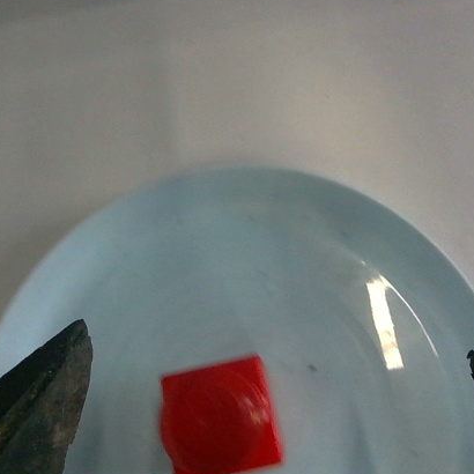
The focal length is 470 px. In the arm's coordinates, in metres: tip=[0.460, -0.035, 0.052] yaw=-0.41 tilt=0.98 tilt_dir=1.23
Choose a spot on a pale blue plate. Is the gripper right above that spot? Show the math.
Pale blue plate: at (325, 258)
Spot straight below the gripper: (287, 386)
Gap right in the image: about 0.017 m
Gap up in the image: about 0.049 m
Image right, in the arm's axes = (cos(yaw), sin(yaw)) = (cos(-0.41), sin(-0.41)) = (0.917, -0.399)
Image up, in the arm's axes = (-sin(yaw), cos(yaw)) = (0.399, 0.917)
Move = gap right * image right + gap up * image up = 0.017 * (0.917, -0.399) + 0.049 * (0.399, 0.917) = (0.035, 0.038) m
New position = tip + move = (0.460, -0.035) + (0.035, 0.038) = (0.495, 0.003) m
Length of the move = sqrt(0.035^2 + 0.038^2) = 0.052 m
Lined up (within 0.02 m)? 0.052 >= 0.02, so no
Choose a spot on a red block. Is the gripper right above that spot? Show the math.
Red block: at (217, 417)
Spot straight below the gripper: (287, 386)
Gap right in the image: about -0.016 m
Gap up in the image: about -0.015 m
Image right, in the arm's axes = (cos(yaw), sin(yaw)) = (cos(-0.41), sin(-0.41)) = (0.917, -0.399)
Image up, in the arm's axes = (-sin(yaw), cos(yaw)) = (0.399, 0.917)
Move = gap right * image right + gap up * image up = -0.016 * (0.917, -0.399) + (-0.015) * (0.399, 0.917) = (-0.021, -0.007) m
New position = tip + move = (0.460, -0.035) + (-0.021, -0.007) = (0.439, -0.042) m
Length of the move = sqrt((-0.021)^2 + (-0.007)^2) = 0.022 m
Lined up (within 0.02 m)? 0.022 >= 0.02, so no
